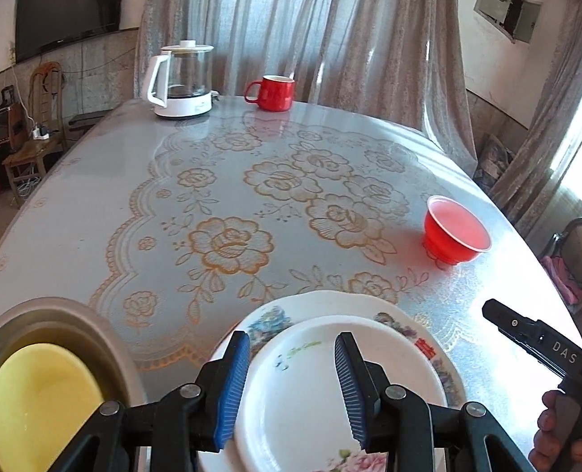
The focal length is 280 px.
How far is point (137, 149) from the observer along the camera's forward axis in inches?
16.41

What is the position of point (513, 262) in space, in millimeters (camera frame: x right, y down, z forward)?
(420, 36, 394)

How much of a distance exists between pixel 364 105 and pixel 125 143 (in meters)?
1.577

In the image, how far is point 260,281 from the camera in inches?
10.26

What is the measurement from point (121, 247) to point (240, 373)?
9.25 inches

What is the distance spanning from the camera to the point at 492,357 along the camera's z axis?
23.6 centimetres

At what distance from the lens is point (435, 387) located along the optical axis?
6.47 inches

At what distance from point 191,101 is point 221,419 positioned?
1.945 ft

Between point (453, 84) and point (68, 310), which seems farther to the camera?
point (453, 84)

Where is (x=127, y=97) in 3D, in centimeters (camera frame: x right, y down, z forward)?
(-113.8, -101.5, 151.8)

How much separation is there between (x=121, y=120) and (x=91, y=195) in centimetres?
31.3

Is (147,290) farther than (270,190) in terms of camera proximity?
No

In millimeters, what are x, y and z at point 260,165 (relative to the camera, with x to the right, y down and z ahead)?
(-49, -112, 426)

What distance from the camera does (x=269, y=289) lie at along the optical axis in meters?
0.255

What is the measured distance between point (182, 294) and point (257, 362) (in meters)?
0.107

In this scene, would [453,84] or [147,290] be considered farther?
[453,84]

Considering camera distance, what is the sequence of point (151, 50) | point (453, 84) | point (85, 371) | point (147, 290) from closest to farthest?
point (85, 371) → point (147, 290) → point (151, 50) → point (453, 84)

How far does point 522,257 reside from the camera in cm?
41.9

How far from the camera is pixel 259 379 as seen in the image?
15.8cm

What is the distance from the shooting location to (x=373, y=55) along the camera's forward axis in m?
1.416

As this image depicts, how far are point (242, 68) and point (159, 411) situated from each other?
1.846 m

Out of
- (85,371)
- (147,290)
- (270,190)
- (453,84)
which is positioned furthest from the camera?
(453,84)

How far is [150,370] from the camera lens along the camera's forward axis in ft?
0.573
